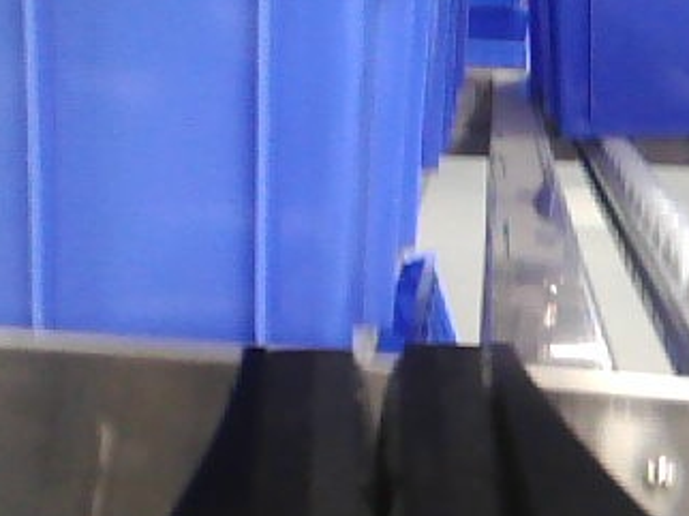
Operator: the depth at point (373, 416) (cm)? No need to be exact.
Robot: 10 cm
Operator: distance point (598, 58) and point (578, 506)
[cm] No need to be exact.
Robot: 80 cm
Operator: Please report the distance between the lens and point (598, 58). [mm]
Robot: 846 mm
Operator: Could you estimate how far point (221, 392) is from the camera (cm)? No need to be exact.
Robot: 30 cm
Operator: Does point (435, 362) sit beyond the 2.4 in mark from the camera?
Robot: yes
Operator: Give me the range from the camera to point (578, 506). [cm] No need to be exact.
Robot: 9 cm
